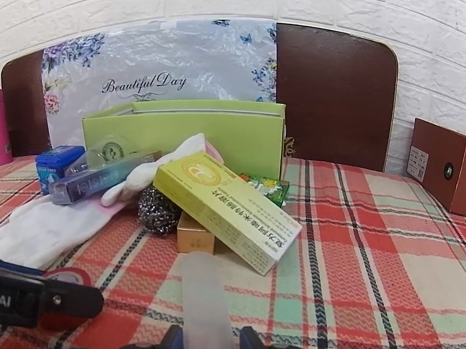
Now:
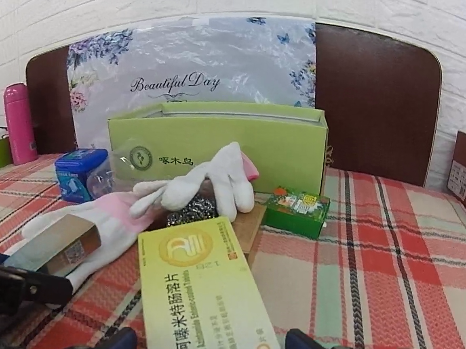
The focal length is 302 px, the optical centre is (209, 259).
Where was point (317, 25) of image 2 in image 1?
[278, 25]
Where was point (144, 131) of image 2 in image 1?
[116, 128]
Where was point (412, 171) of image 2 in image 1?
[371, 158]
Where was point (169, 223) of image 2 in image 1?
[141, 205]
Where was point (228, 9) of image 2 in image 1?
[195, 12]
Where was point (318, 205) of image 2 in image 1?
[278, 187]
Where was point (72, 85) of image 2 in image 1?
[46, 88]
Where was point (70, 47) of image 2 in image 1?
[44, 52]
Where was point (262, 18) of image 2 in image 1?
[226, 20]
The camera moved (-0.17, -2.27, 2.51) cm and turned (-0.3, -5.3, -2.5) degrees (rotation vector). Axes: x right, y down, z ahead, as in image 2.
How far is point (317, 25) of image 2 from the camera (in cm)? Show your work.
In image 1: (278, 25)
Lens distortion: too large to triangulate
Depth ≈ 33.2 cm
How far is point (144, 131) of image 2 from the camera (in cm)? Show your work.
In image 1: (116, 128)
Lens distortion: too large to triangulate
Depth ≈ 34.6 cm
